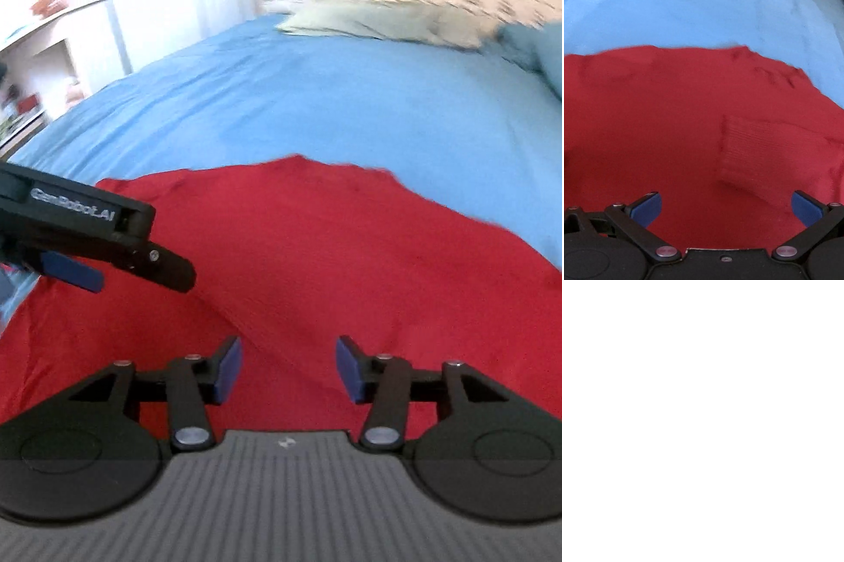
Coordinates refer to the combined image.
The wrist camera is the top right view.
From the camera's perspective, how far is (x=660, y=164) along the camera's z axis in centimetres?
17.4

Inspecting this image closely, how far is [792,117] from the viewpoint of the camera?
8.99 inches

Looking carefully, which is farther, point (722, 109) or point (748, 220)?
point (722, 109)

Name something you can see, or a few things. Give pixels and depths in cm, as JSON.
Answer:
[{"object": "blue bedsheet", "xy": [701, 7], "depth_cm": 29.1}, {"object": "red sweater", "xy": [663, 132], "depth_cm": 18.5}]

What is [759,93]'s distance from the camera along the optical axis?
0.231 metres

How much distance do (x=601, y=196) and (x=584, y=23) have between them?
0.812 ft

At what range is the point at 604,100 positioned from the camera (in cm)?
18.4

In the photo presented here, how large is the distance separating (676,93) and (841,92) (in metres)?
0.287

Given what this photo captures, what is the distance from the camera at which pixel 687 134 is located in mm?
190

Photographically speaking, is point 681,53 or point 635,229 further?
point 681,53

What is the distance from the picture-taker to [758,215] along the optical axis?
176 millimetres

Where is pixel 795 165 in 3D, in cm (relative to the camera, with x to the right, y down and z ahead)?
(10.0, 2.8, 20.4)

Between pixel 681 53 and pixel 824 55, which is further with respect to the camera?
pixel 824 55

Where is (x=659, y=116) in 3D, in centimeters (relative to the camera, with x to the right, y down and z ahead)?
(-4.3, -2.3, 19.0)

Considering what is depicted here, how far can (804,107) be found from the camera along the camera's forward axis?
9.53 inches

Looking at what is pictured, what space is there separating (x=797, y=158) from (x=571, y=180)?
23.3cm

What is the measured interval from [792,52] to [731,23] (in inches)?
4.46

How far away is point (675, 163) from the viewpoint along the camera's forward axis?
178 millimetres
